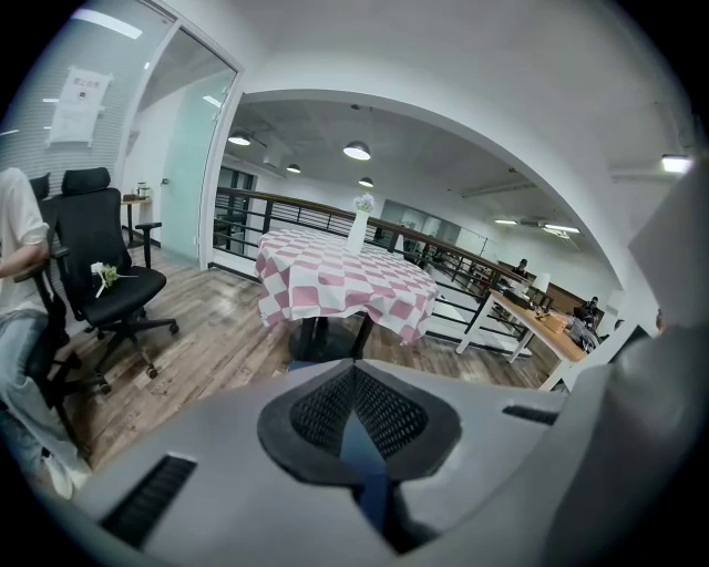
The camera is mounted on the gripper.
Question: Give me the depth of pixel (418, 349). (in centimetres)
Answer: 147.1

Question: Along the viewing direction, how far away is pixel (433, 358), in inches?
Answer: 54.8

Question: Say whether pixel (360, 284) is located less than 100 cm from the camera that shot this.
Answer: yes

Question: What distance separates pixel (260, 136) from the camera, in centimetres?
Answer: 339.5

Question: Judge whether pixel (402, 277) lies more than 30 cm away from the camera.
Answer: yes

